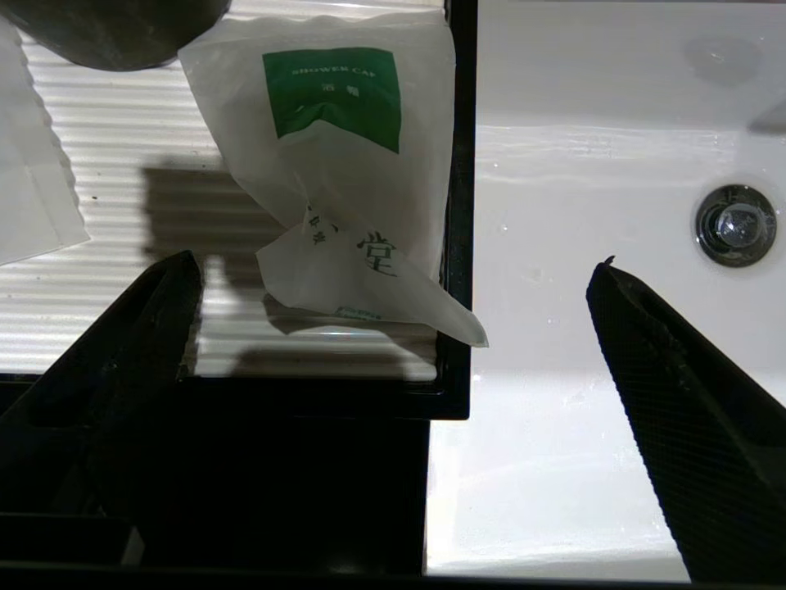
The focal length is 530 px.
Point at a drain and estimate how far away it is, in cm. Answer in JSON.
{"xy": [735, 225], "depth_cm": 36.6}
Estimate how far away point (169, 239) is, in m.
0.137
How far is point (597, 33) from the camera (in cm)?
24.0
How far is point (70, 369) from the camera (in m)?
0.088
